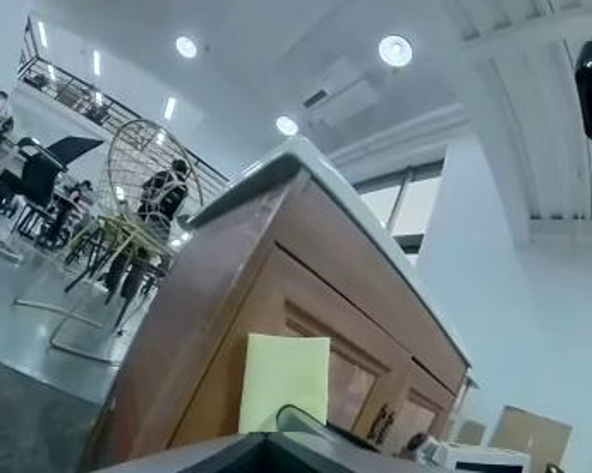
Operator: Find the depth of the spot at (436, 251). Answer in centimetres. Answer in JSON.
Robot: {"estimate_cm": 315.8}
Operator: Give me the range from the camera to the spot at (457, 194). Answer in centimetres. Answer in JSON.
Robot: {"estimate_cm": 347.1}
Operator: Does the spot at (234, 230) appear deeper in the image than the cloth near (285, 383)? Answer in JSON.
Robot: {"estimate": true}
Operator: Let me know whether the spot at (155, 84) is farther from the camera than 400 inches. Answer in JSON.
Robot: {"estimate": false}
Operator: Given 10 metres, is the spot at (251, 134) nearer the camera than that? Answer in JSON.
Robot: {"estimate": true}
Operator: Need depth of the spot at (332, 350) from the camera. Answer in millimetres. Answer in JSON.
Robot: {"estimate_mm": 246}
